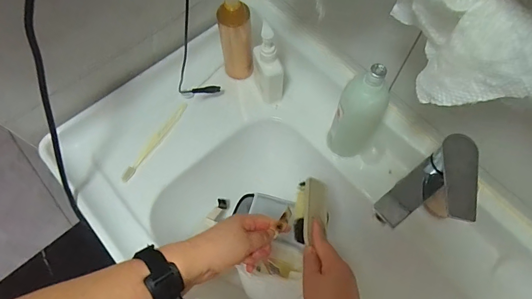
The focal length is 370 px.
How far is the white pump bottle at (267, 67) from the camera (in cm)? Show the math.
Edges: (265, 20), (267, 103)
True span across the line of sight ≈ 13.7 cm
Span in the image = √((267 - 265)² + (103 - 20)²) = 83 px
Distance = focal length × true span / span in the image = 370 × 13.7 / 83 = 61.1 cm
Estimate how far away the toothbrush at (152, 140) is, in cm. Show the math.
Edges: (185, 103), (122, 182)
True span across the line of sight ≈ 17.7 cm
Span in the image = √((185 - 122)² + (182 - 103)²) = 101 px
Distance = focal length × true span / span in the image = 370 × 17.7 / 101 = 64.8 cm
